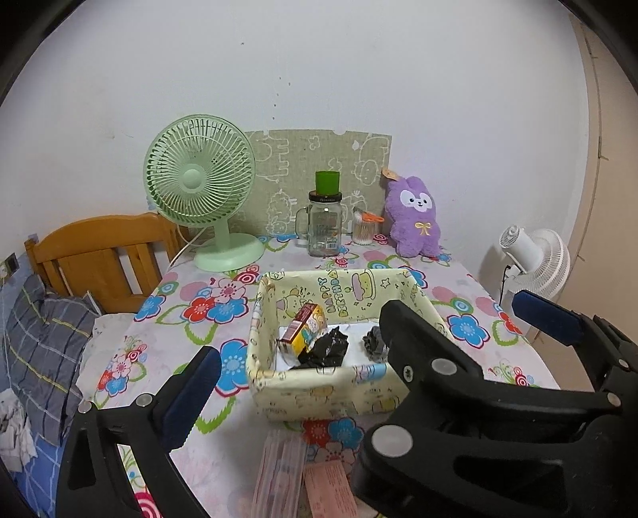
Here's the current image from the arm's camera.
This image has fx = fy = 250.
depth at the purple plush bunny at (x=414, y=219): 53.6 cm
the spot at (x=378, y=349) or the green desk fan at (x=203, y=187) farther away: The green desk fan at (x=203, y=187)
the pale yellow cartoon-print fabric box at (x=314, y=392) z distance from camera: 18.7 cm
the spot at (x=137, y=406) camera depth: 5.9 cm
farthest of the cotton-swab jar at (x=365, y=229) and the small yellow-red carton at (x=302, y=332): The cotton-swab jar
